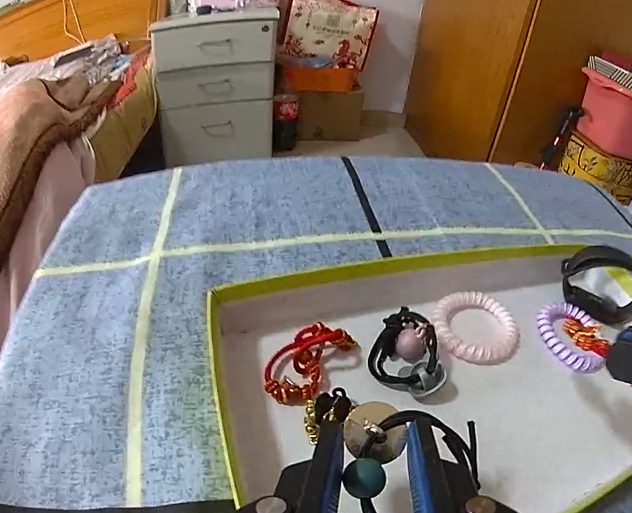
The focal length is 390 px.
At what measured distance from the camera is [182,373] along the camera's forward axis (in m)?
0.19

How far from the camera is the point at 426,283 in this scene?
22.1 cm

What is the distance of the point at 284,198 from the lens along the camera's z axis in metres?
0.31

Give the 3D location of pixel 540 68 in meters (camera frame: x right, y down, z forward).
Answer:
(0.575, -0.550, 0.862)

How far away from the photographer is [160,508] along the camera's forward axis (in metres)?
0.13

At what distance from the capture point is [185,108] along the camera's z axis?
46.74 inches

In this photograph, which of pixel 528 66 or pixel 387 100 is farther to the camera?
pixel 387 100

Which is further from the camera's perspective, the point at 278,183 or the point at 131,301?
the point at 278,183

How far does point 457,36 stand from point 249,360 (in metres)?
1.38

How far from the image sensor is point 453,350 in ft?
0.65

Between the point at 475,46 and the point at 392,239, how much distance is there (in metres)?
1.10

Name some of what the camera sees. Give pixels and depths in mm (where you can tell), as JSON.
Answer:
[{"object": "tray", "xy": [218, 377], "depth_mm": 154}, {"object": "black hair tie", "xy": [380, 453]}, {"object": "drawers", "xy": [217, 83], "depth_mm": 1157}, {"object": "blue cloth", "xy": [265, 211], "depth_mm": 296}]

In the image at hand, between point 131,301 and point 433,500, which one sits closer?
point 433,500

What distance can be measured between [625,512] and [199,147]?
4.599 feet

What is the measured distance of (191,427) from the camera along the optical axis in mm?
162

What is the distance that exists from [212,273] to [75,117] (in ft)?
2.78

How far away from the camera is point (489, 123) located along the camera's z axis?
3.370ft

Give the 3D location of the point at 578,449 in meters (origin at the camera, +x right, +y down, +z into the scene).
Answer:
(0.135, 0.095, 0.150)
